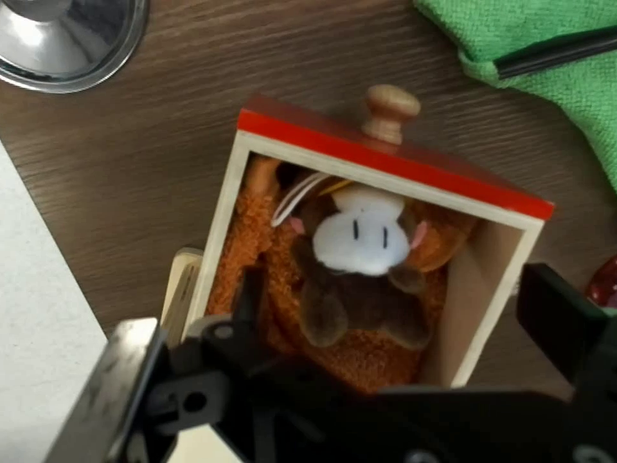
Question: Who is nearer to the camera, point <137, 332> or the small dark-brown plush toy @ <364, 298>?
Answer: Point <137, 332>.

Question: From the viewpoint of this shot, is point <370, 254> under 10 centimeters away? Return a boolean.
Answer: False

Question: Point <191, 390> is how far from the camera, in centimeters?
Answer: About 11.2 centimeters.

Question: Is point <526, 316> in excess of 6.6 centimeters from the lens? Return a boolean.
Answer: True

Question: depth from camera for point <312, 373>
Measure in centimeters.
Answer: About 9.1 centimeters.

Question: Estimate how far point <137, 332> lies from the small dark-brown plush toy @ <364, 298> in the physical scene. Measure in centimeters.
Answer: About 8.5 centimeters.

